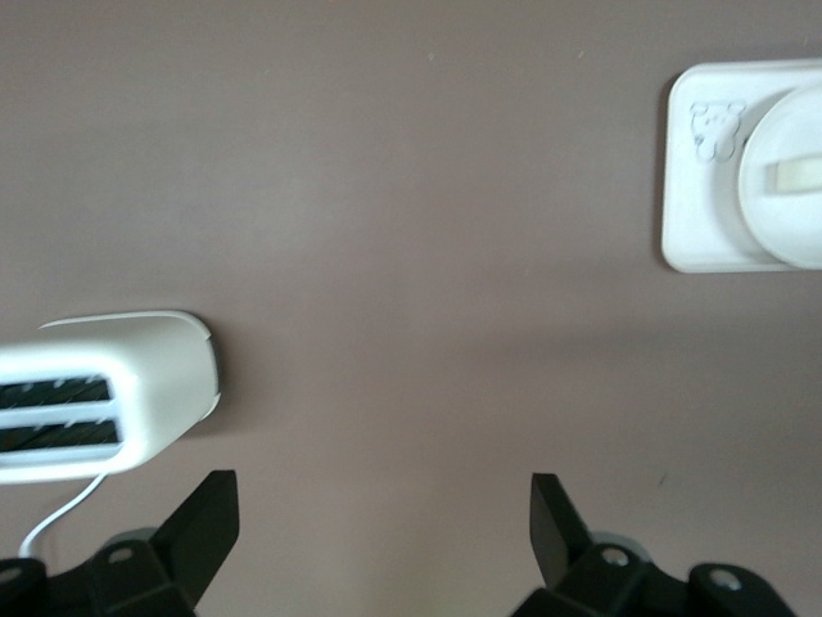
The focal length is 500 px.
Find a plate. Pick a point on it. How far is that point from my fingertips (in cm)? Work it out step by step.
Where the fingertips would meet: at (383, 502), depth ≈ 16.4 cm
Plate: at (777, 232), depth ≈ 56.4 cm
Forward = object depth - fingertip depth = 56.4 - 16.4 = 40.0 cm
Right of the fingertips ≈ 42.5 cm
Down from the fingertips ≈ -15.6 cm
Straight-line distance = √(forward² + right² + down²) = √(40.0² + 42.5² + (-15.6)²) = 60.4 cm
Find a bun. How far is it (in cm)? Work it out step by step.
Position in the image: (796, 176)
Opposite edges: (797, 160), (801, 192)
Span in pixels = √((801 - 797)² + (192 - 160)²) = 32 px
Actual span ≈ 3.6 cm
Distance = focal length · actual span / span in pixels = 500 · 3.6 / 32 = 56.2 cm
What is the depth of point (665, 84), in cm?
54.3
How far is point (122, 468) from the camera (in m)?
0.462
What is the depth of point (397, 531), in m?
0.634
